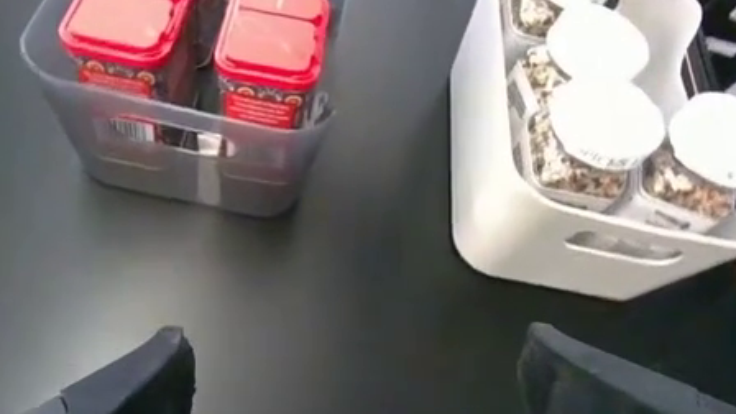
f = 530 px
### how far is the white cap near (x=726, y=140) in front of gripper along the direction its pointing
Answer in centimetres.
13.8 cm

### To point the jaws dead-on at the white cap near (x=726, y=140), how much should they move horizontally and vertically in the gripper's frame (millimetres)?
right by 173 mm, up by 27 mm

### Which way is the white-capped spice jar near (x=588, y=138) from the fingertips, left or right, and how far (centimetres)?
right by 10.7 cm

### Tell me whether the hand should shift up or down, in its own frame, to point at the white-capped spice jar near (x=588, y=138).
up

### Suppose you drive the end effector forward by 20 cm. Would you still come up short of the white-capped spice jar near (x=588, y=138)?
no

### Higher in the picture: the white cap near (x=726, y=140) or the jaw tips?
the white cap near (x=726, y=140)

